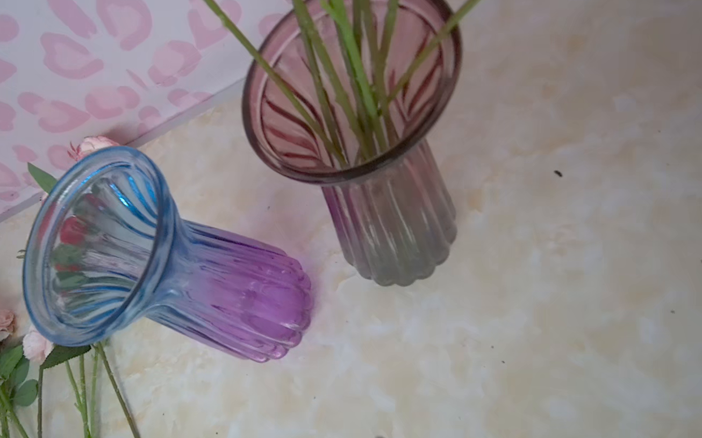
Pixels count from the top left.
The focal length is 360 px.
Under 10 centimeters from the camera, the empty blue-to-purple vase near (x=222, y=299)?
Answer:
nope
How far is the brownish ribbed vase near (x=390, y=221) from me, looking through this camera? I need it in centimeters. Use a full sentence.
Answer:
Judging by eye, the brownish ribbed vase near (x=390, y=221) is 24.1 centimeters from the camera.
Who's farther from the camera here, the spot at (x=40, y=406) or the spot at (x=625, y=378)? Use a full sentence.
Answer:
Comparing the spot at (x=40, y=406) with the spot at (x=625, y=378), the object at greater depth is the spot at (x=40, y=406).
